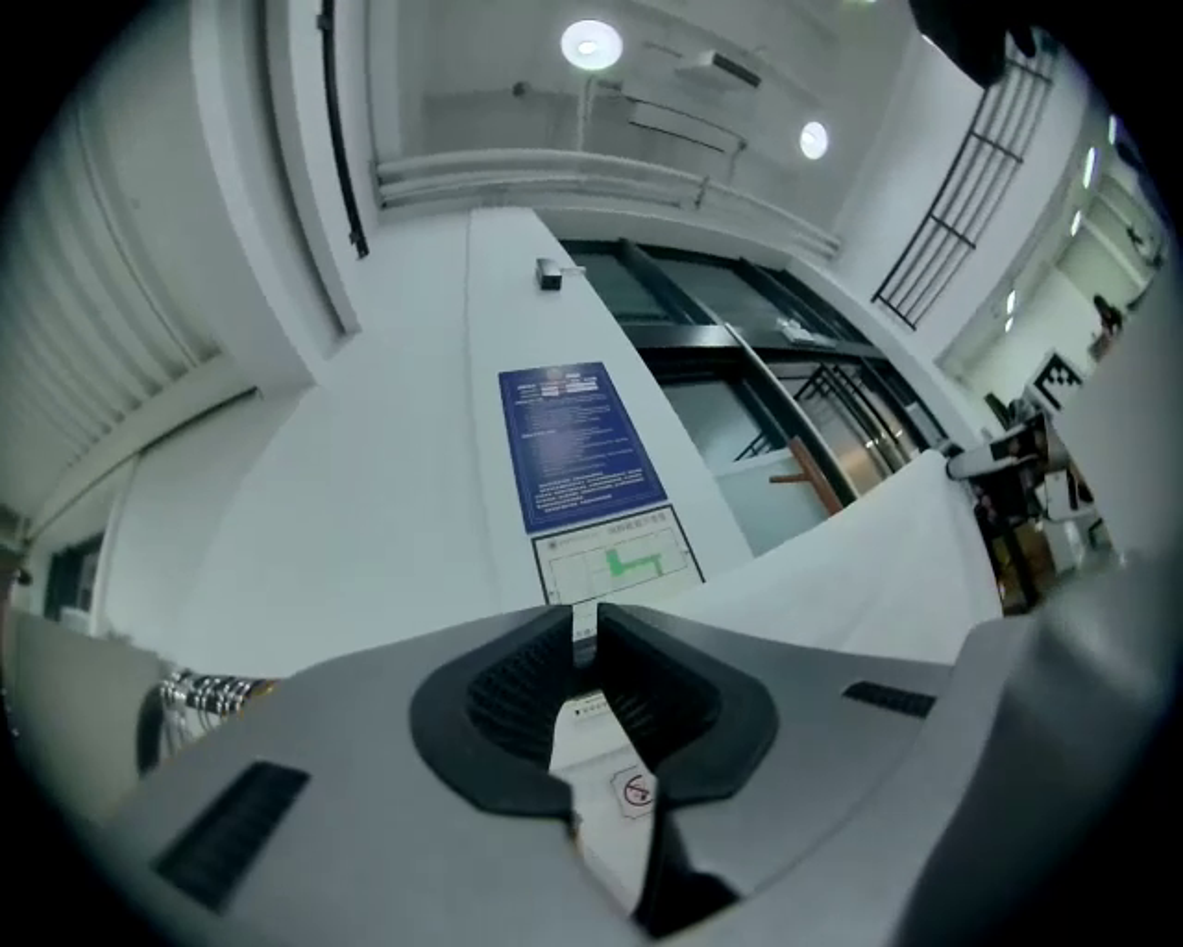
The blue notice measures 28.8 centimetres across.
